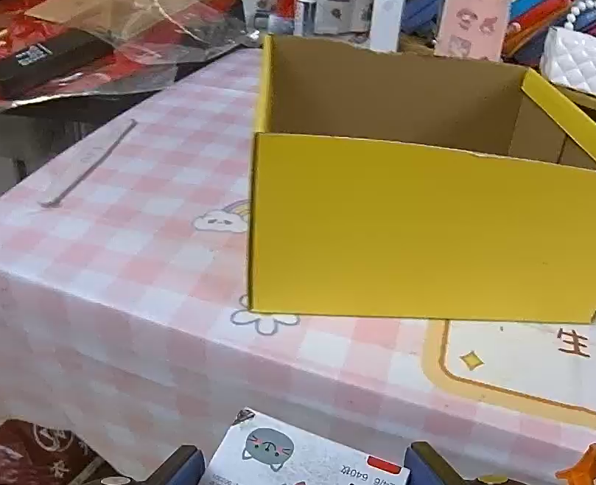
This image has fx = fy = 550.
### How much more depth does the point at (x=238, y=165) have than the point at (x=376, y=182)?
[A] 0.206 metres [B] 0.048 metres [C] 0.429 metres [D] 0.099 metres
[A]

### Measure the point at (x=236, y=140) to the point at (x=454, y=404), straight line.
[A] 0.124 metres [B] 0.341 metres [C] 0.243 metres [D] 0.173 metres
[B]

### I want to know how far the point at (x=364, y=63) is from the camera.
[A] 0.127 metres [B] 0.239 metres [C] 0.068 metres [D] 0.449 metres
[D]

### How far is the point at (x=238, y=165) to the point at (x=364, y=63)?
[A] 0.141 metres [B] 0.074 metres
[A]

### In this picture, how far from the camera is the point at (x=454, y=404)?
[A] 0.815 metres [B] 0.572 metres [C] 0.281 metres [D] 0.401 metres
[C]

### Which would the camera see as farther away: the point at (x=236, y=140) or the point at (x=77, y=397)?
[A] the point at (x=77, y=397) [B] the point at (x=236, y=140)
[B]

